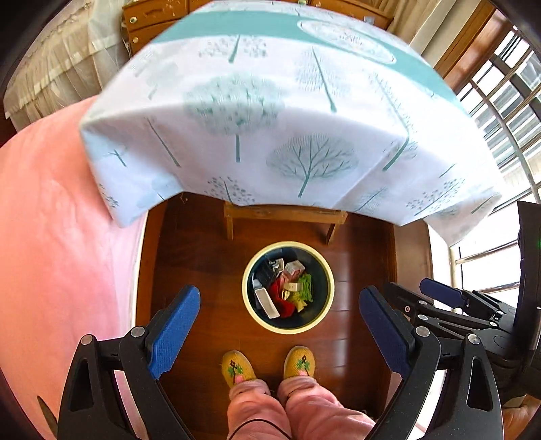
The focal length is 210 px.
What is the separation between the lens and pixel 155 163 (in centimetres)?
21.4

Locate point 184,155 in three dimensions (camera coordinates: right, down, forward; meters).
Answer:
(-0.105, -0.084, 0.203)

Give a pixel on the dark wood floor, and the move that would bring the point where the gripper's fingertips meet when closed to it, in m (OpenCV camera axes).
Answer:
(203, 271), offset (-0.277, 0.111, 0.594)

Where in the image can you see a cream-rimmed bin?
(250, 305)

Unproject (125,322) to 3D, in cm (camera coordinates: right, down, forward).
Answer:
(-33.1, 19.5, 32.8)

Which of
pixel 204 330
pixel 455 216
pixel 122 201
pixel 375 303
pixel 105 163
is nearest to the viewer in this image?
pixel 375 303

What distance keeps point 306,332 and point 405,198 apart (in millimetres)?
627

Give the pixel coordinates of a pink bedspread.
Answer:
[51, 237]

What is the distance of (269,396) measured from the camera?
0.483m

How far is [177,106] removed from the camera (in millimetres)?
143

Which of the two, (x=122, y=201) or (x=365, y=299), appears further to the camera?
(x=122, y=201)

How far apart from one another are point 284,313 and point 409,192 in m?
0.489

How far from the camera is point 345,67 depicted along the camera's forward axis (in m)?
0.198

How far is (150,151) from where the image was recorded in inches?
7.44

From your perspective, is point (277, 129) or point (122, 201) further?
point (122, 201)

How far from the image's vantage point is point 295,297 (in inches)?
25.07

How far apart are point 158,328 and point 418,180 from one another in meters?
0.310

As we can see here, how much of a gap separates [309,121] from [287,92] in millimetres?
36

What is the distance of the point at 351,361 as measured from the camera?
715 millimetres

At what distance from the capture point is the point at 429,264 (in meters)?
0.565

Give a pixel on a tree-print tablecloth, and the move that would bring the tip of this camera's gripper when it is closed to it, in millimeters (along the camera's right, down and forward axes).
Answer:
(271, 118), offset (-7, -131, 31)
